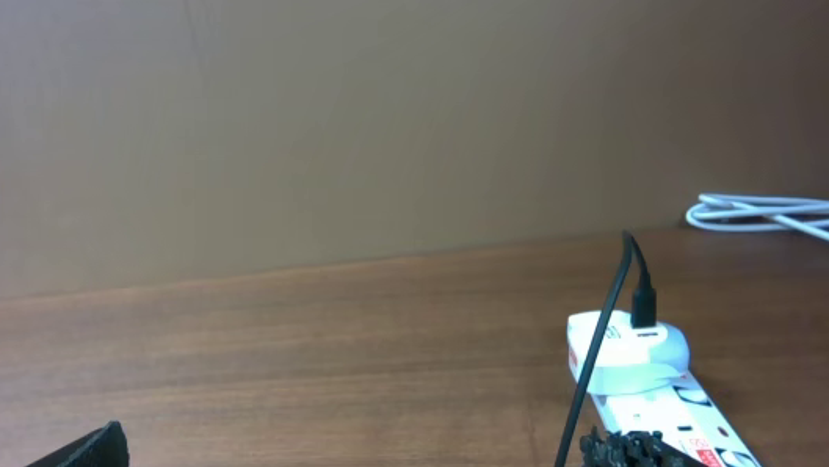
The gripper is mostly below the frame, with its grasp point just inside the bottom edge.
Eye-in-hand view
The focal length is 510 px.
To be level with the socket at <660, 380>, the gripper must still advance 0.190 m.
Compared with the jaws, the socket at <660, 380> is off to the right.
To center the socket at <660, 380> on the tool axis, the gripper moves 0.180 m to the right and 0.125 m down.
